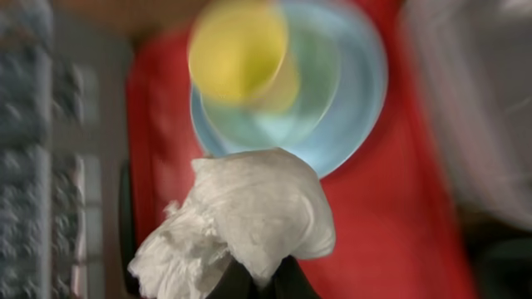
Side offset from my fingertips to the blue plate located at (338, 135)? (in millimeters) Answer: 64 mm right
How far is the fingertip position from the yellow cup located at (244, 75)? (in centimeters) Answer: 12.3 cm
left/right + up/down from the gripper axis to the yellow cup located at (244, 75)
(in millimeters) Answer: 13 mm left / 41 mm up
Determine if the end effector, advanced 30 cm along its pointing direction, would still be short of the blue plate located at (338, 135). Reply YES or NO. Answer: NO
